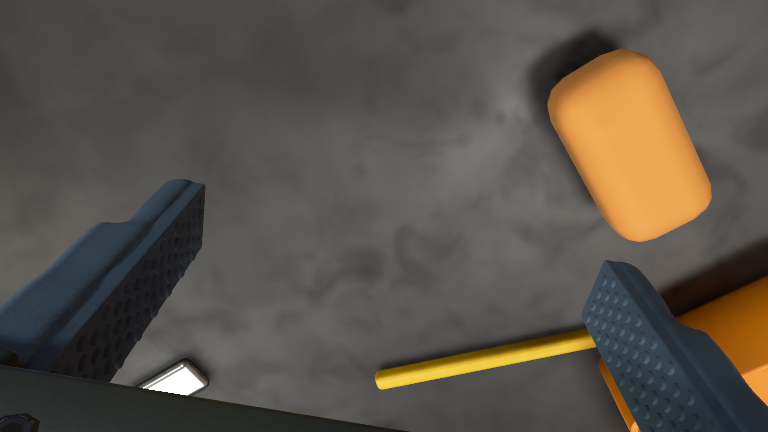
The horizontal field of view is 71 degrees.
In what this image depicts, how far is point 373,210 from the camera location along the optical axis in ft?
0.841

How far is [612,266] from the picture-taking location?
0.148m

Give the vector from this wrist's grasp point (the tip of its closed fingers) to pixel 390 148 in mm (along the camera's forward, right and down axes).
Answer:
(91, -2, -41)

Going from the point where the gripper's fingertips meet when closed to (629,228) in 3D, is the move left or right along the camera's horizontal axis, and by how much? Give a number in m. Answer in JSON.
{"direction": "right", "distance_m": 0.095}

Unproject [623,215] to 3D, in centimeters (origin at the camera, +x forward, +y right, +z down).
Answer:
(21.9, 9.7, 0.0)

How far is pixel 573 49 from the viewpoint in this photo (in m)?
0.223

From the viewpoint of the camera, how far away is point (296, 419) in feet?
0.205

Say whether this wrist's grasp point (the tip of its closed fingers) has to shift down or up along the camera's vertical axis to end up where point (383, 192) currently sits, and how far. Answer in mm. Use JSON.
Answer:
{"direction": "up", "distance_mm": 21}

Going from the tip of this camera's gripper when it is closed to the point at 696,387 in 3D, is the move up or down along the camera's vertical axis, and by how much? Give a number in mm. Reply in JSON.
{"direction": "down", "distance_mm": 23}

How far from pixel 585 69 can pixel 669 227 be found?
0.239ft

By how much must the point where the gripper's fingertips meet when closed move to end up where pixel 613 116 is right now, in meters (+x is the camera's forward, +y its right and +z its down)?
(0.047, 0.079, -0.047)

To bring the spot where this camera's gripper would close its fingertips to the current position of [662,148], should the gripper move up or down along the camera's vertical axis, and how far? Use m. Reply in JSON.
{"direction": "up", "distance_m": 0.036}

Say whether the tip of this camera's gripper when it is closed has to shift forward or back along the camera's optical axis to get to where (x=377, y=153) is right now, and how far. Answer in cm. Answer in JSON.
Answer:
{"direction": "forward", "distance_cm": 9.2}

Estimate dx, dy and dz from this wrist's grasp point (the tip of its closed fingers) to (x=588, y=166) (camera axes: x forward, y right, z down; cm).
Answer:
(6.1, 7.5, -3.0)

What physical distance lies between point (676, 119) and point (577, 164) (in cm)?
3.9

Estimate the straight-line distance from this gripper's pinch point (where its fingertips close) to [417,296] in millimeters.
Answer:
128

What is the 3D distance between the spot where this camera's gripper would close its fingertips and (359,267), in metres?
0.120

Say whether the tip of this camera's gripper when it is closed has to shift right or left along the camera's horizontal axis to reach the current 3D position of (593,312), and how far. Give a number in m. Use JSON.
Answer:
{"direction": "right", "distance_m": 0.054}

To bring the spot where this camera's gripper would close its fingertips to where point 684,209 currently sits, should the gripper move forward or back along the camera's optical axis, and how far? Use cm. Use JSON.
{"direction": "forward", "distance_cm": 6.2}

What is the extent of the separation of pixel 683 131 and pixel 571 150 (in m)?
0.041
